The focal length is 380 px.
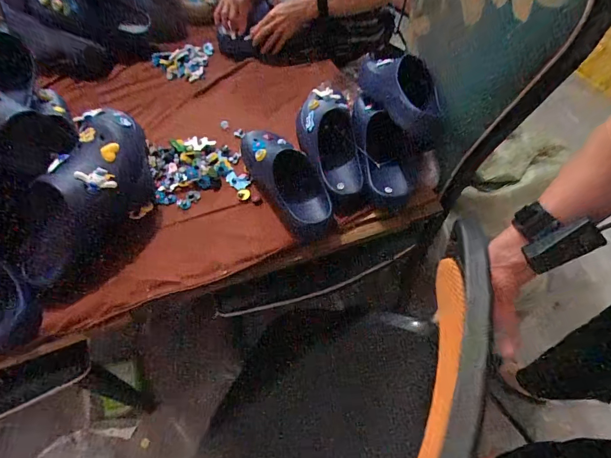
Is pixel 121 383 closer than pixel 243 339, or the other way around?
pixel 243 339

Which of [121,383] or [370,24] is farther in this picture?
[370,24]

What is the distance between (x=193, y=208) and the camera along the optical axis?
0.69 meters

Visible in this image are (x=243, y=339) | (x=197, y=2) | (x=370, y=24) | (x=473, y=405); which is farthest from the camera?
(x=370, y=24)

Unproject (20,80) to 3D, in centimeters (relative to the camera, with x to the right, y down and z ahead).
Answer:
(-55.2, -28.6, 73.0)

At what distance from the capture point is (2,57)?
0.70 m

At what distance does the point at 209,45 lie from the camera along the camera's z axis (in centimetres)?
98.9

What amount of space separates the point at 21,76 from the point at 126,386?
2.270 ft

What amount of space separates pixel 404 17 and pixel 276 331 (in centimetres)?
105.6

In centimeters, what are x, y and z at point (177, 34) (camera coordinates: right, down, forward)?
(-35.9, -54.6, 106.0)

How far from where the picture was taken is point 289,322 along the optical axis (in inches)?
31.32

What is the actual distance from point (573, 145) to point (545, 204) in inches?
29.18

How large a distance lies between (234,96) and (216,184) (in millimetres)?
317

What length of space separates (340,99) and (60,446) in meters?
1.07

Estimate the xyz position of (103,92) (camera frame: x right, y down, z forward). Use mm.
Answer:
(-407, -274, 758)

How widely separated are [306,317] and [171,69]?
68.2cm

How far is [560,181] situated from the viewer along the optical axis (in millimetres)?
412

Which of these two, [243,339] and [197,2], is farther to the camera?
[197,2]

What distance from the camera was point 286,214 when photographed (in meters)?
0.64

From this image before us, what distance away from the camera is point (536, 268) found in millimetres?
402

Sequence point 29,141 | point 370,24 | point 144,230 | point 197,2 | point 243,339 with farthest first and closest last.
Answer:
point 370,24 > point 197,2 > point 243,339 > point 144,230 > point 29,141

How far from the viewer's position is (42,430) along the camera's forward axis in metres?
0.96

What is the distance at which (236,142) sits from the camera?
0.80m
